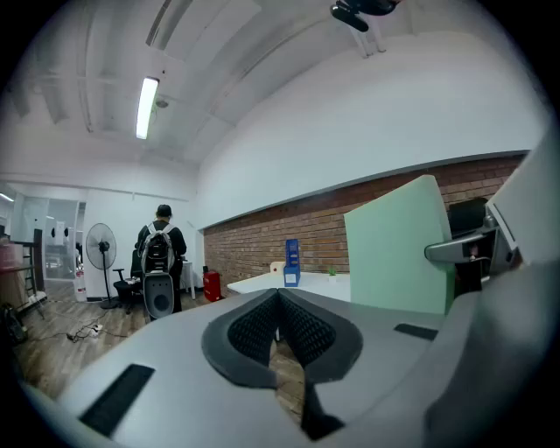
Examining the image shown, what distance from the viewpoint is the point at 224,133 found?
208.3 centimetres

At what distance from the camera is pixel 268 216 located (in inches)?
61.37

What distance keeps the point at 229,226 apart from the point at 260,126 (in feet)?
5.268

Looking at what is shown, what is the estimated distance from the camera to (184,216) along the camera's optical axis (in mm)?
2630

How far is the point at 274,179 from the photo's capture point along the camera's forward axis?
1323 millimetres

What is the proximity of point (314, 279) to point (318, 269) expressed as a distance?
20.9 centimetres

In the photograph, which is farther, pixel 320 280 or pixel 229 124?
pixel 229 124

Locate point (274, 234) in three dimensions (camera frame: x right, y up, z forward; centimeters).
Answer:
(-3.4, -9.6, 148.0)

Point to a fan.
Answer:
(101, 245)

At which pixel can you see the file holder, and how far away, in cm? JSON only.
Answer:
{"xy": [291, 262], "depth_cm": 104.2}

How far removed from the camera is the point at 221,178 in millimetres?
2170

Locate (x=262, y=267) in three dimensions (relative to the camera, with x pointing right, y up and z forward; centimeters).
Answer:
(-18.9, -51.8, 158.9)

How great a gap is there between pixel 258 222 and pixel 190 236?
200.6 cm

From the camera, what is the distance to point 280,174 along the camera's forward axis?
1271 mm

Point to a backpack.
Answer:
(159, 248)

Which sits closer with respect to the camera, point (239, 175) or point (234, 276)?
point (239, 175)

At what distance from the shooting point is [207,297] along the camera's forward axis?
7.643 ft

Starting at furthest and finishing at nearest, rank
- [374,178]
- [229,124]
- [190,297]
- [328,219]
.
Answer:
[190,297] → [229,124] → [328,219] → [374,178]

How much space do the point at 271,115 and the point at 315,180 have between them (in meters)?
1.173

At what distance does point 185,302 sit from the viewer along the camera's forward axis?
6.930 ft
